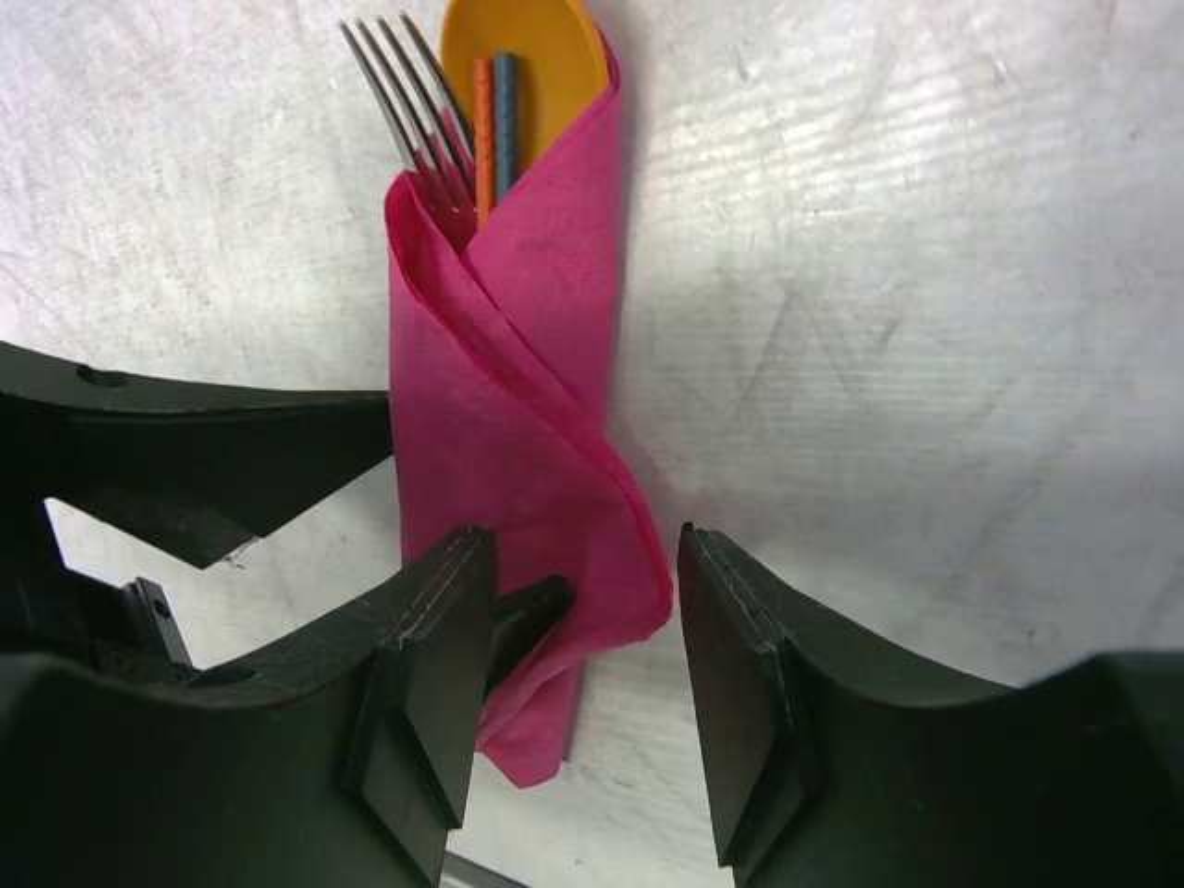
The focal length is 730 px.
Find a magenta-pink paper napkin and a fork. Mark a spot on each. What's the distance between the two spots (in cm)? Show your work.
Magenta-pink paper napkin: at (504, 319), depth ≈ 16.9 cm
Fork: at (430, 128), depth ≈ 18.4 cm
Gap across the image ≈ 5.5 cm
Depth gap = 18.4 − 16.9 = 1.5 cm
Distance = √(gap across the image² + depth gap²) = √(5.5² + 1.5²) = 5.7 cm
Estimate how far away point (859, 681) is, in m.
0.07
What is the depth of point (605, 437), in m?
0.18
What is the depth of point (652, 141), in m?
0.15
